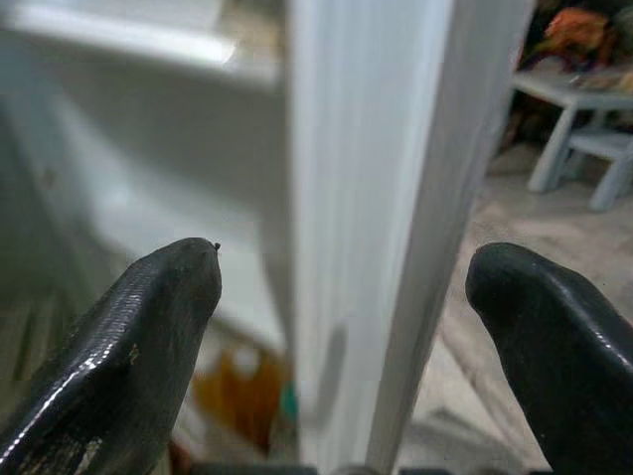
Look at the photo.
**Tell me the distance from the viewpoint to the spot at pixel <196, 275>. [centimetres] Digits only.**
8.4

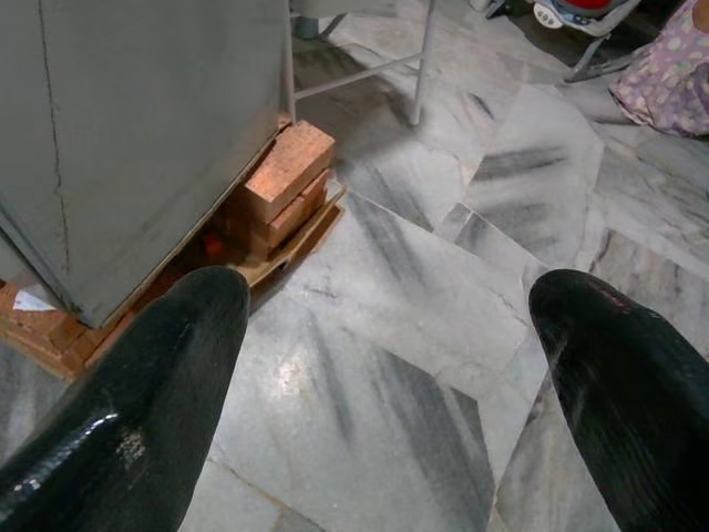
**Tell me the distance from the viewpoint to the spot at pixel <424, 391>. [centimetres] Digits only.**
86.2

